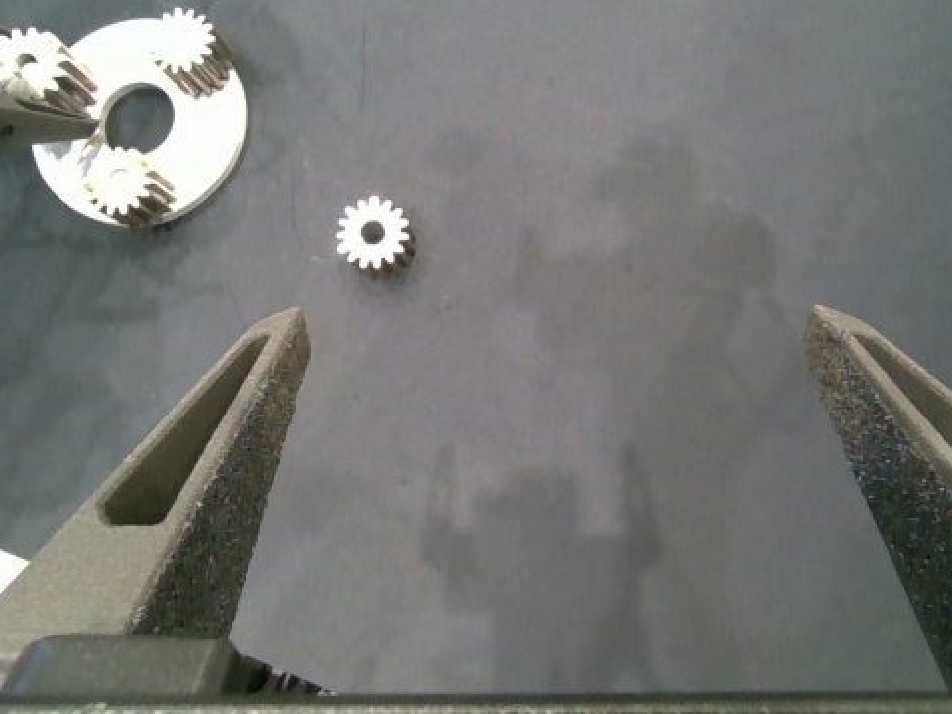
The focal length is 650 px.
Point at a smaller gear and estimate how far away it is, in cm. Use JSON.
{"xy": [127, 189], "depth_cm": 38.4}
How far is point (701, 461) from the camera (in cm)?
37.0
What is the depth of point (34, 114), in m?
0.358
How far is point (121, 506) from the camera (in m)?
0.080
